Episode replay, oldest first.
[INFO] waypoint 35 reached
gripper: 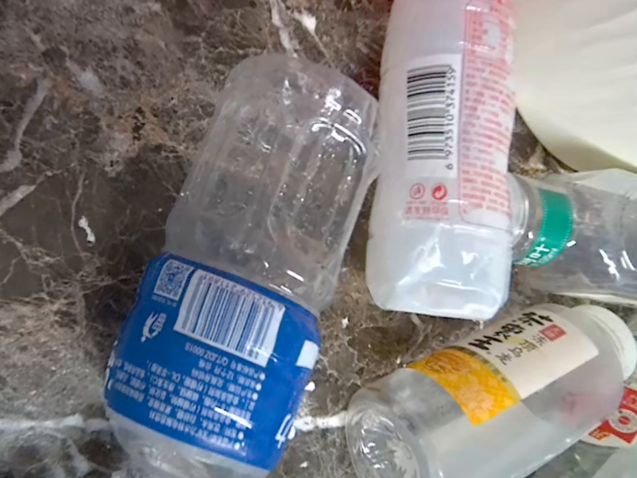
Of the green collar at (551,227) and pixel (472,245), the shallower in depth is pixel (472,245).
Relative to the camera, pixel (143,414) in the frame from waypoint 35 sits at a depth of 15.8 cm.
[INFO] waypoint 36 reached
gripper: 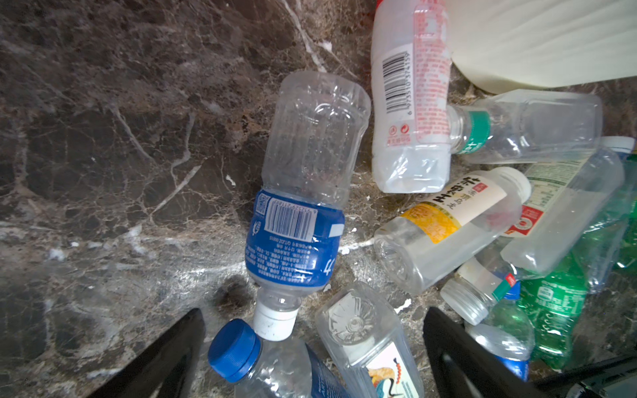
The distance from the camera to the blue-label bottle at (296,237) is 12.7 cm.
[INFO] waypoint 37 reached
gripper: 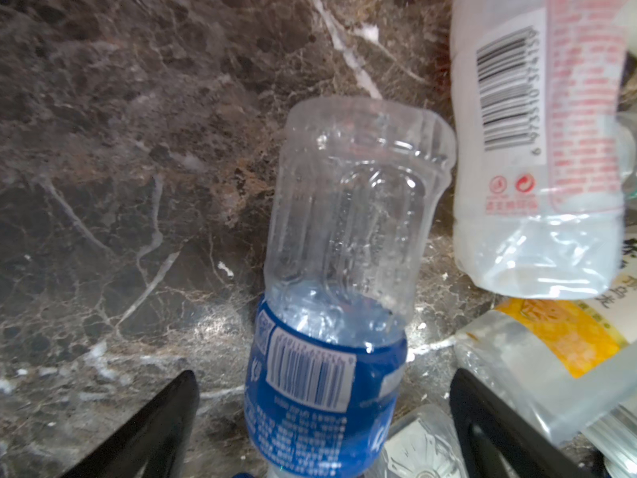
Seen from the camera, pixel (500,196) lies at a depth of 9.5 cm.
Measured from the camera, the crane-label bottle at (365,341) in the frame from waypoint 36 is 16.2 cm away.
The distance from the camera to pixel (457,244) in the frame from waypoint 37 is 11.6 cm.
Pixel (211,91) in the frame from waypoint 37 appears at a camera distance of 11.7 cm.
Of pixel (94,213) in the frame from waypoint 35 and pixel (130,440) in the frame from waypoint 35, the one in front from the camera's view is pixel (130,440) in the frame from waypoint 35.
